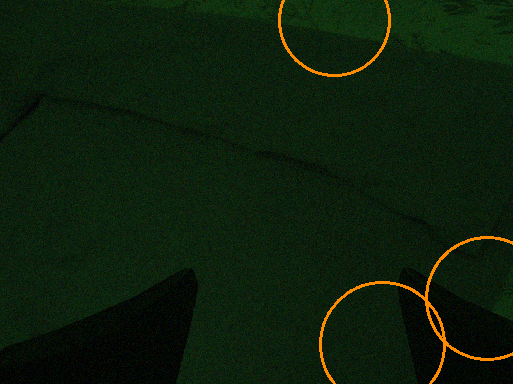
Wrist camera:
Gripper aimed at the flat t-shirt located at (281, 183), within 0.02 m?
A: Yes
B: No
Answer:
B
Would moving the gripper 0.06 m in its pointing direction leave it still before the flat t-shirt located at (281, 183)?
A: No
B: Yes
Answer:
B
